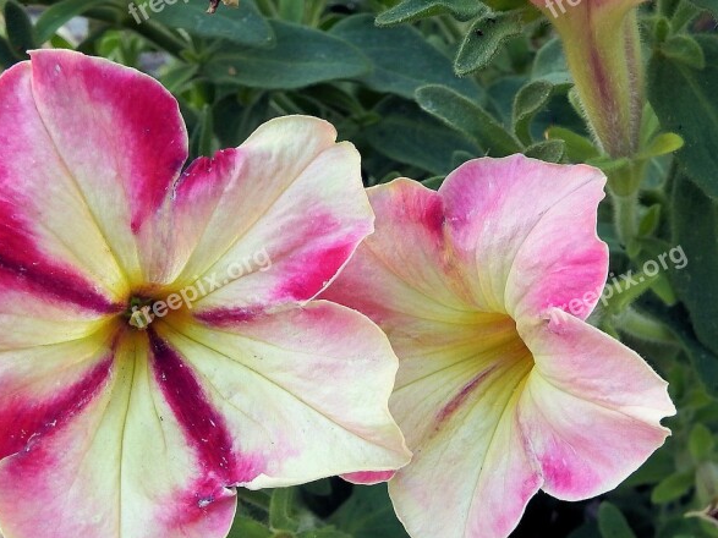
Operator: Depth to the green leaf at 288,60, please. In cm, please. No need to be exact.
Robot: That's 28cm.
